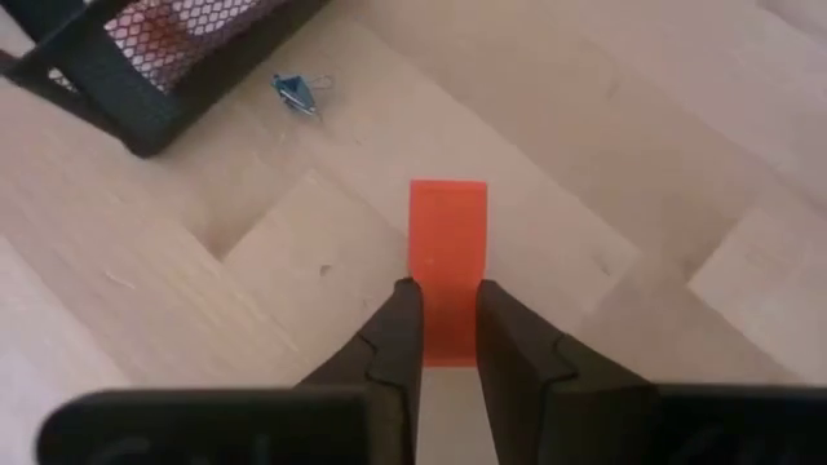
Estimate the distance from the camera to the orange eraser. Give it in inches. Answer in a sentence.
I'd say 4.1 inches.
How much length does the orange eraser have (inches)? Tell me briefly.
Maybe 1.8 inches.
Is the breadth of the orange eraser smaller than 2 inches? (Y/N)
Y.
